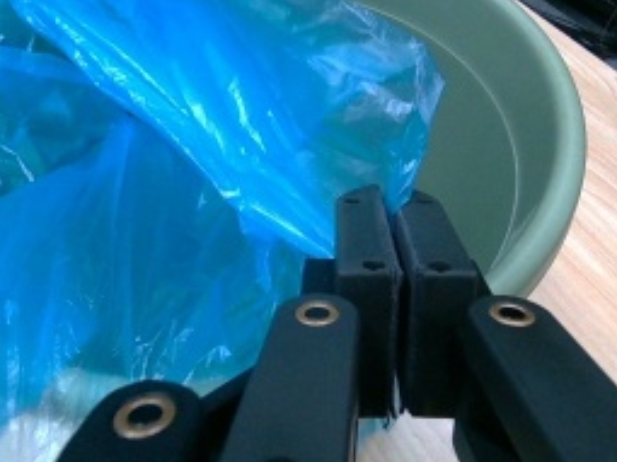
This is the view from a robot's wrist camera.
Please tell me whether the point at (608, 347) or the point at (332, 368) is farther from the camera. the point at (608, 347)
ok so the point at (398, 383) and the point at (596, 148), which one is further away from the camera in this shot the point at (596, 148)
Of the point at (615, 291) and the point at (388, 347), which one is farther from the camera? the point at (615, 291)
